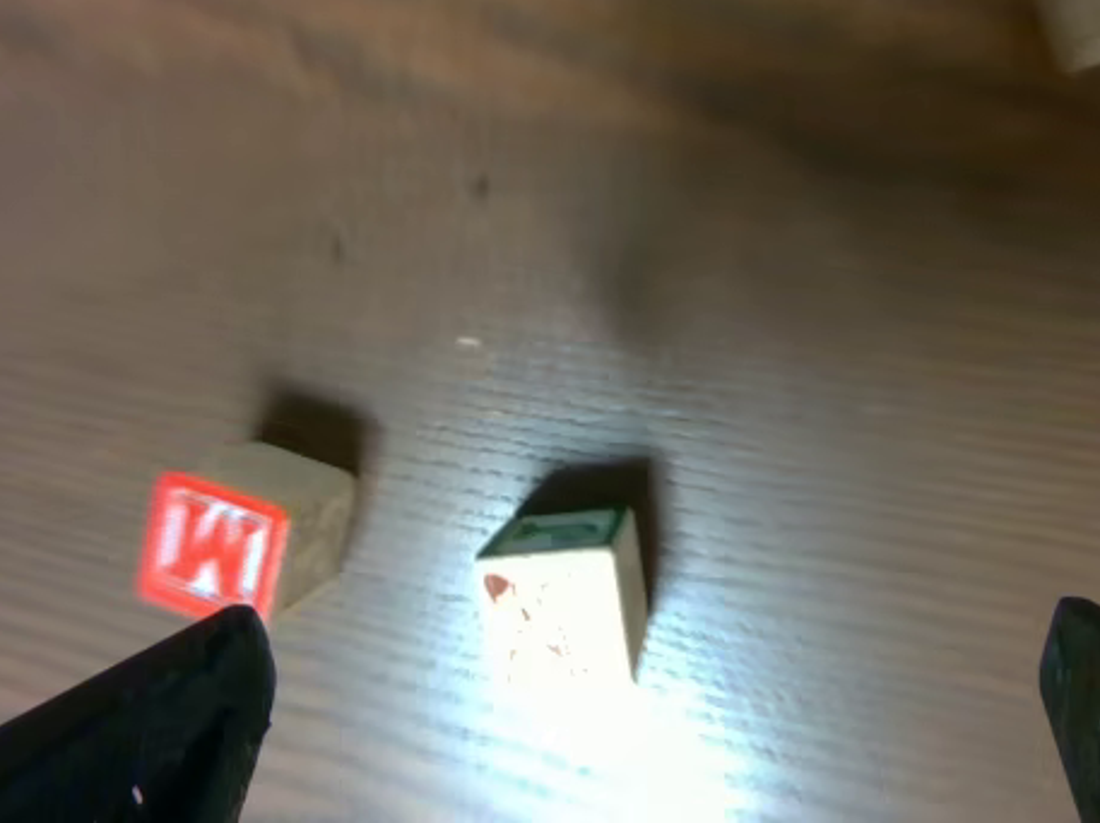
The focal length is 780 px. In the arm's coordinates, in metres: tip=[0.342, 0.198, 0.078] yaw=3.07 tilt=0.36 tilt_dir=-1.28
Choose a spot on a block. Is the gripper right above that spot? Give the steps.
Block: pixel (253, 511)
Going straight down, the gripper lands at: (691, 506)
Gap right in the picture ≈ -0.088 m
Gap up in the picture ≈ 0.003 m
Picture right, in the arm's axes = (cos(yaw), sin(yaw)) = (cos(3.07), sin(3.07)) = (-0.997, 0.072)
Picture up, in the arm's axes = (-sin(yaw), cos(yaw)) = (-0.072, -0.997)
Move = gap right × picture right + gap up × picture up = -0.088 × (-0.997, 0.072) + 0.003 × (-0.072, -0.997) = (0.088, -0.009) m
New position = tip + move = (0.342, 0.198) + (0.088, -0.009) = (0.430, 0.189) m
Length of the move = √(0.088² + (-0.009)²) = 0.088 m
Lined up (within 0.02 m)? 0.088 ≥ 0.02, so no
